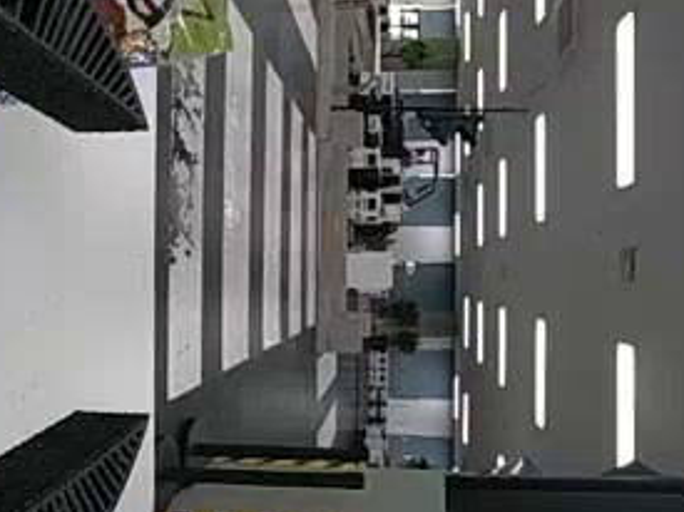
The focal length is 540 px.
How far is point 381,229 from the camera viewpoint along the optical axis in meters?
10.398

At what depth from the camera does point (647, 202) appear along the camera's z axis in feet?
11.916

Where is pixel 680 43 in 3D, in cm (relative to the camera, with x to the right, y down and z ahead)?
(204.3, -128.6, 326.8)

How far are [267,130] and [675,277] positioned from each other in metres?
2.969

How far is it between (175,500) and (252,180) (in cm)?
214.6

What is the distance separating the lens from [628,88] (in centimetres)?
392.7

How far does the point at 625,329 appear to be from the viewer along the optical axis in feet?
12.970

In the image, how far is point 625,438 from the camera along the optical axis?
12.737 feet

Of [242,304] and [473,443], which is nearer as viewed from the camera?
[242,304]

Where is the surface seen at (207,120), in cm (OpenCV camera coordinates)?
(-72.1, -72.8, 291.4)

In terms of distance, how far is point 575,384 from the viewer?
5.027 meters

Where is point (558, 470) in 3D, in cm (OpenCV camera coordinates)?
(222.4, 221.6, 547.9)

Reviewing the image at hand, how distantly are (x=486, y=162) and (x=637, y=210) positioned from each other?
6.347 m

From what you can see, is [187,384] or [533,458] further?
[533,458]

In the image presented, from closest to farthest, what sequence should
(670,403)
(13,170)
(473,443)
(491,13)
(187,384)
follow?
1. (13,170)
2. (187,384)
3. (670,403)
4. (491,13)
5. (473,443)

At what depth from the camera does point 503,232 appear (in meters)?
8.538

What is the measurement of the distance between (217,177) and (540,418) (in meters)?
4.819

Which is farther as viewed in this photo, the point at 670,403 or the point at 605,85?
the point at 605,85

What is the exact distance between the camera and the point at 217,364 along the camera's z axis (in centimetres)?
306.0

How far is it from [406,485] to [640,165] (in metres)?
2.725

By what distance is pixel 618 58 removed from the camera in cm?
409.6

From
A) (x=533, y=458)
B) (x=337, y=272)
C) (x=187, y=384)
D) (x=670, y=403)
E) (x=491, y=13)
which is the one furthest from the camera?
(x=491, y=13)

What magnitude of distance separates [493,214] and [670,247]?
608.3cm
